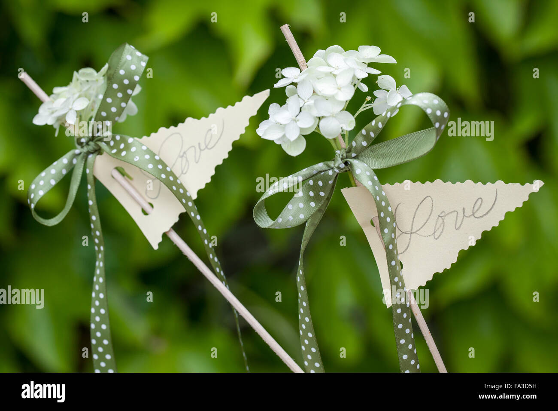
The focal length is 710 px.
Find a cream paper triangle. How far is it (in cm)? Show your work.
Pixel: (435, 222)
Edge pixels: (369, 242), (541, 185)
Span in the image = √((541 - 369)² + (242 - 185)²) = 181 px
Real span ≈ 10.3 cm
Depth = focal length · real span / span in the image = 710 · 10.3 / 181 = 40.4 cm
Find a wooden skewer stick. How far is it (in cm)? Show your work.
Pixel: (375, 222)
Edge pixels: (286, 24), (445, 371)
Span in the image = √((445 - 286)² + (371 - 24)²) = 382 px
Real span ≈ 21.4 cm
Depth = focal length · real span / span in the image = 710 · 21.4 / 382 = 39.8 cm
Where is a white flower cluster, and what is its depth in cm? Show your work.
Pixel: (319, 96)
Edge pixels: (268, 139), (375, 46)
Span in the image = √((375 - 268)² + (139 - 46)²) = 142 px
Real span ≈ 7.6 cm
Depth = focal length · real span / span in the image = 710 · 7.6 / 142 = 38.0 cm
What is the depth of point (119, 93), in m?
0.453
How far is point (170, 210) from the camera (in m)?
0.457
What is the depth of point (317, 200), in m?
0.408
